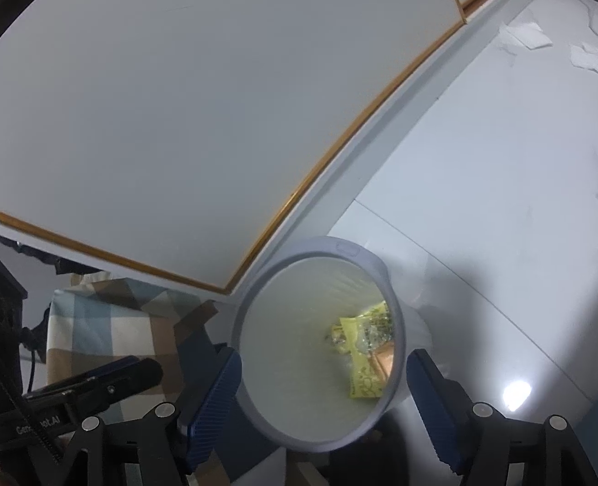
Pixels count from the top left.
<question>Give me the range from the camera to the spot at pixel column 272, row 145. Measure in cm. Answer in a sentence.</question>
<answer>The spot at pixel column 272, row 145 sits 39.6 cm from the camera.</answer>
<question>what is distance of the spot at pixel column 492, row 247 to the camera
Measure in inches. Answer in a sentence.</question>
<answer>The distance between the lens and the spot at pixel column 492, row 247 is 13.8 in.</answer>
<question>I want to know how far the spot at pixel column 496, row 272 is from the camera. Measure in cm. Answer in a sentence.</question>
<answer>The spot at pixel column 496, row 272 appears at a camera distance of 33.7 cm.</answer>
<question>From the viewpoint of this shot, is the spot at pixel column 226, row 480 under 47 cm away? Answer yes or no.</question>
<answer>Yes</answer>
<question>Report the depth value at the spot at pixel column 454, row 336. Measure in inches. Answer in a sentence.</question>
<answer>In this image, the depth of the spot at pixel column 454, row 336 is roughly 13.7 in.</answer>
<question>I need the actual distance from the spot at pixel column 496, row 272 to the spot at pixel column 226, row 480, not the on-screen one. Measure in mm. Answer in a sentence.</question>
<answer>The vector from the spot at pixel column 496, row 272 to the spot at pixel column 226, row 480 has a length of 434 mm.</answer>
